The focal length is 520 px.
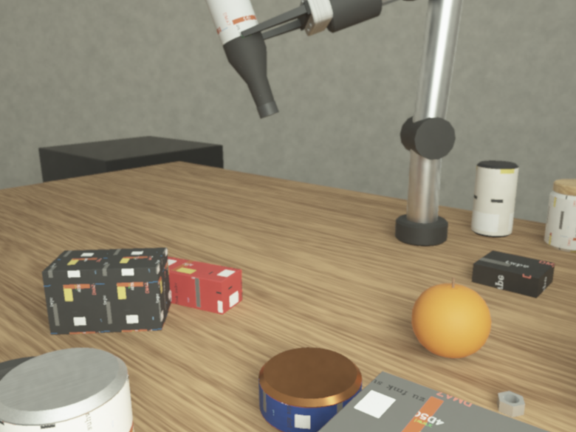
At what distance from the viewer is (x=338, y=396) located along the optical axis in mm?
398

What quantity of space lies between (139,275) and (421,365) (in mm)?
301

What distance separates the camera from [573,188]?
78.3 centimetres

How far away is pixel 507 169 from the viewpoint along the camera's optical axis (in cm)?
84.7

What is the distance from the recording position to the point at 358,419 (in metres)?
0.31

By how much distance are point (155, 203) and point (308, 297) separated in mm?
593

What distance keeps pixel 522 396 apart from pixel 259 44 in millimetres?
553

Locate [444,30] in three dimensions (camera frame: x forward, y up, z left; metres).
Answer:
(0.769, 0.272, -0.230)

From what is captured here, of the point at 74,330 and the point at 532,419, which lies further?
the point at 74,330

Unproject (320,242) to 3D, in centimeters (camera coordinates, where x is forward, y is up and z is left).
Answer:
(86.7, -4.4, -5.3)

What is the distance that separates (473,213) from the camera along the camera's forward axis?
0.90m

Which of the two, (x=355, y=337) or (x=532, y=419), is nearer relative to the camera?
(x=532, y=419)

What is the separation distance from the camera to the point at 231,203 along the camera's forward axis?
1133 millimetres

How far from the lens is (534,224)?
0.95m

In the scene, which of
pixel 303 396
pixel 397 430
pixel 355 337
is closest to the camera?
pixel 397 430

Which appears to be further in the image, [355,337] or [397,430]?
[355,337]

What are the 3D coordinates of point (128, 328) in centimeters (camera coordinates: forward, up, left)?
(57.1, -12.3, 17.4)

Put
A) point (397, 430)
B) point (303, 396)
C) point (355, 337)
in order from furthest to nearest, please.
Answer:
point (355, 337)
point (303, 396)
point (397, 430)

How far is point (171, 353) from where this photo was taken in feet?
1.73

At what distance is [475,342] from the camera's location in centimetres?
48.4

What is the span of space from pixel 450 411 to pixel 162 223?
75.9cm

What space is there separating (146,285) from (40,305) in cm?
17.6

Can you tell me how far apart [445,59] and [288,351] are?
20.88 inches
